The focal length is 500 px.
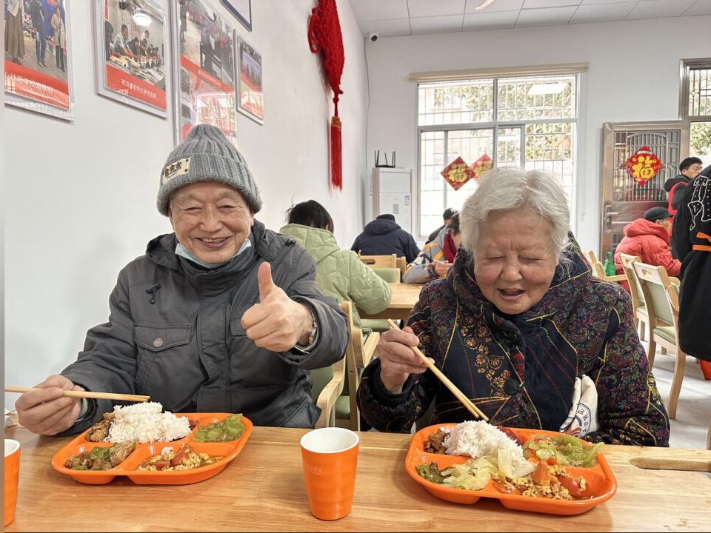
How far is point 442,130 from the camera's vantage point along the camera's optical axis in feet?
24.0

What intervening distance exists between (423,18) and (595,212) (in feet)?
11.4

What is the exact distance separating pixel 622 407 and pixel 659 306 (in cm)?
256

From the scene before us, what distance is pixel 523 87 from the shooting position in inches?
280

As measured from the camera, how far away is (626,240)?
4.39 metres

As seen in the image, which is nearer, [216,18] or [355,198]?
[216,18]

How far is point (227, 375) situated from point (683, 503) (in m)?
0.96

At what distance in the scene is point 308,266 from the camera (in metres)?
1.41

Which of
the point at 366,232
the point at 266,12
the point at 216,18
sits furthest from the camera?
the point at 366,232

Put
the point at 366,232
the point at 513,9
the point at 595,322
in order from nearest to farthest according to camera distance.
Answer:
the point at 595,322
the point at 366,232
the point at 513,9

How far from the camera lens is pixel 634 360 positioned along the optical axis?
120 cm

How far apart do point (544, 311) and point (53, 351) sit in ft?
4.16

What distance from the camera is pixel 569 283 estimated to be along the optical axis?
1264 millimetres

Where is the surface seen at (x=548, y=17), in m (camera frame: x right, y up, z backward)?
(2.52, 3.25, -6.55)

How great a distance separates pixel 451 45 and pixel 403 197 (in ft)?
7.32

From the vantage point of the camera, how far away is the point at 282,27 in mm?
3428

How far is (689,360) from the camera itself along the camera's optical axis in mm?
3542

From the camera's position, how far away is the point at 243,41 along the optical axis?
2.70 m

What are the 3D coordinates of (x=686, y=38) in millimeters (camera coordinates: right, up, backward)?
(4293, 2959, -6489)

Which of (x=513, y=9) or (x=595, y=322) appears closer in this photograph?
(x=595, y=322)

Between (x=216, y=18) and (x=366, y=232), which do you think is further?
(x=366, y=232)

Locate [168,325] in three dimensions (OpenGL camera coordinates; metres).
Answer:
(-0.47, -0.15, -1.27)

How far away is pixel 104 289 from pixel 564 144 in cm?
686
